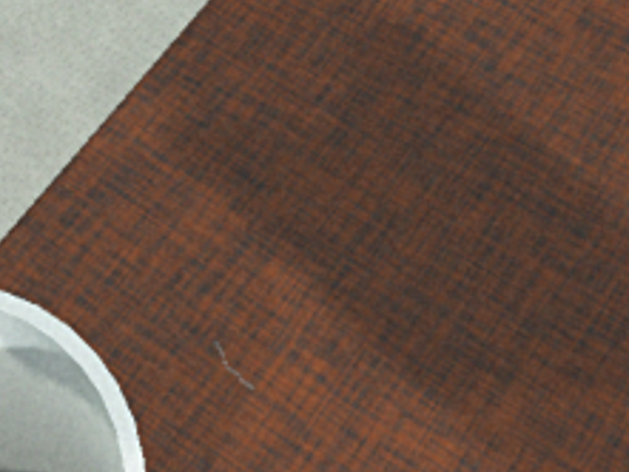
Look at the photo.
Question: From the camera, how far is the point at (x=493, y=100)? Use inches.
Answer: 11.7in

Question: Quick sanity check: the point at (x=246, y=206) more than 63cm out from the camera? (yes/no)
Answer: no

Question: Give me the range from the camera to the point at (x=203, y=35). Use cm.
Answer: 30.7cm

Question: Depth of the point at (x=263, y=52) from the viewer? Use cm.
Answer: 30.4cm

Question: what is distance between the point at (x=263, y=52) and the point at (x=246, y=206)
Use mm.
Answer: 46mm

